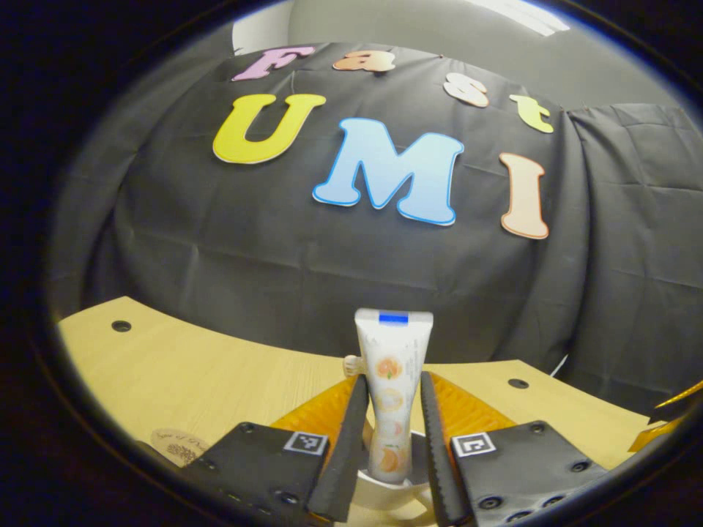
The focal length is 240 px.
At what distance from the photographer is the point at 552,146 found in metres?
0.652

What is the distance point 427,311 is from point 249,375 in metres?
0.532

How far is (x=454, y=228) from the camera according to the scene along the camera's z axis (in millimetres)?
675

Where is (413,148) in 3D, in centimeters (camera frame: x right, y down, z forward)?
(18.7, -44.1, 67.7)

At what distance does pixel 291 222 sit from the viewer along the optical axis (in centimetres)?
66.4

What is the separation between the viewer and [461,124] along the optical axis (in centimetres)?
68.1

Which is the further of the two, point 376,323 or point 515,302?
point 515,302

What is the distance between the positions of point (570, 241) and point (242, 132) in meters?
1.331

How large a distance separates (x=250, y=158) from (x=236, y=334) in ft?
2.073

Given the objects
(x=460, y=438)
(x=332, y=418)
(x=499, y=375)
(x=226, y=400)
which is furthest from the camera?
(x=499, y=375)

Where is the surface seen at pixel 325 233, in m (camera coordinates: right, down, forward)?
(-0.077, -0.099, 0.670)

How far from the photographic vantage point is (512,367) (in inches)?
21.55

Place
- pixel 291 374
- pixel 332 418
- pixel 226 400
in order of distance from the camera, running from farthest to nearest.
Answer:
pixel 291 374, pixel 226 400, pixel 332 418

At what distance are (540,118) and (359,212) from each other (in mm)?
1118

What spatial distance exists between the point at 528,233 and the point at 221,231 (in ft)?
3.362

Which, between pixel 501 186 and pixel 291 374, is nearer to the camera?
pixel 291 374

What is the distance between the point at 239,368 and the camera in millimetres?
388

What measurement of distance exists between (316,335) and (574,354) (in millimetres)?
992

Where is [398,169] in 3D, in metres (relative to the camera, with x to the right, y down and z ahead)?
(0.137, -0.340, 0.678)

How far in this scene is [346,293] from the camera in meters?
0.672

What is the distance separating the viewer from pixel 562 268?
61.7cm

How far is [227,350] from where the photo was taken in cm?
44.9

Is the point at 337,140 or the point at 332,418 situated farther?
the point at 337,140
